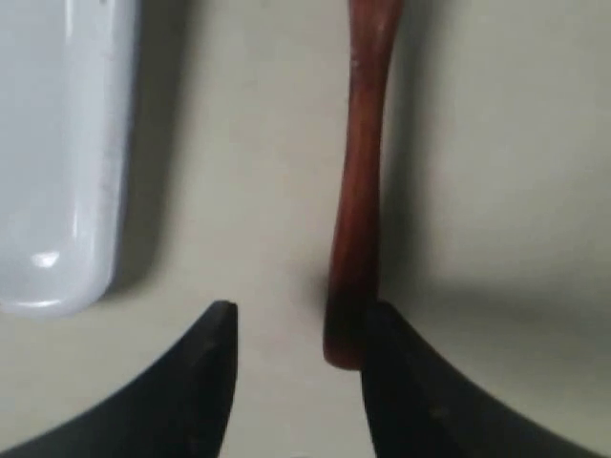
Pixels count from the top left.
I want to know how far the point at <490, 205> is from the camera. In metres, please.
Around 0.125 metres.
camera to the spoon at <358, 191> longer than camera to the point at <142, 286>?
no
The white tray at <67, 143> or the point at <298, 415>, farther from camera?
The point at <298, 415> is further away.
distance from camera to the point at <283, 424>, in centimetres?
17.8 centimetres.
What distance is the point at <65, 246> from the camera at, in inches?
I'd say 5.7 inches.
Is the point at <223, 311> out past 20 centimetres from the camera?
no
